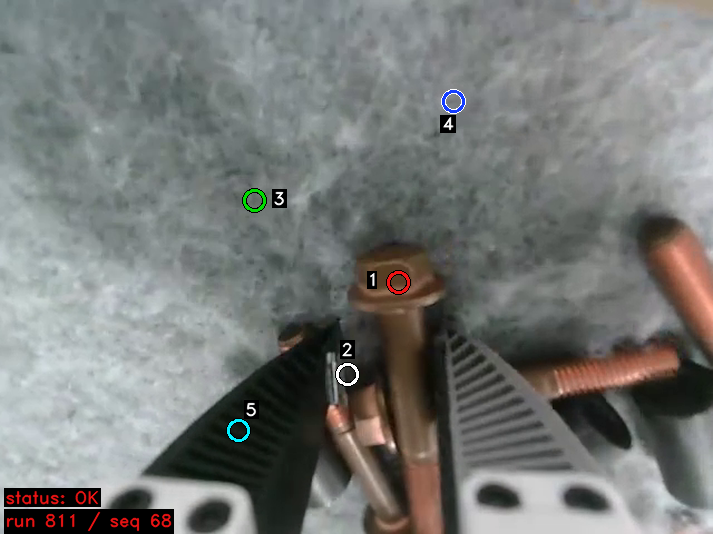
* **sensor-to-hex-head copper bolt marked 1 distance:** 0.099 meters.
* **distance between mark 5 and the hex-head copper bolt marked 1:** 0.041 meters.
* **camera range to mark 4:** 0.091 meters.
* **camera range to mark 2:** 0.121 meters.
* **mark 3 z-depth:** 0.104 meters.
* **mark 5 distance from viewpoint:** 0.093 meters.
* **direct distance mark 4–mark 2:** 0.067 meters.
